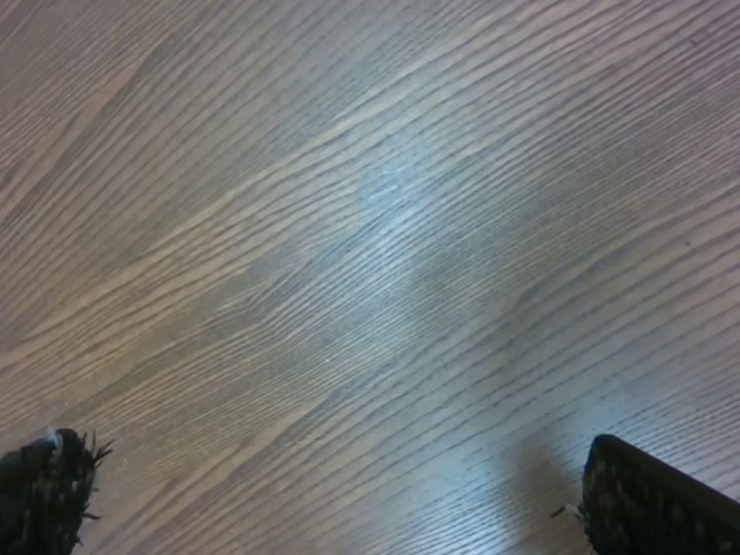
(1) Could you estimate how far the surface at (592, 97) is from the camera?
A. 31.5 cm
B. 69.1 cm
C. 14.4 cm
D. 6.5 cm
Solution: A
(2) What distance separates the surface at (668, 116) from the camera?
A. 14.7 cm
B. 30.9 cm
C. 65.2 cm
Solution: B
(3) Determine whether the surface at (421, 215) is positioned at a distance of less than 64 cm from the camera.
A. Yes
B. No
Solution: A
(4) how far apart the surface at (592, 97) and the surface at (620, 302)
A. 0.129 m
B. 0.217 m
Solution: A
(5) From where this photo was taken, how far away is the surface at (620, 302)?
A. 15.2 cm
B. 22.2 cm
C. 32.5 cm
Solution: C
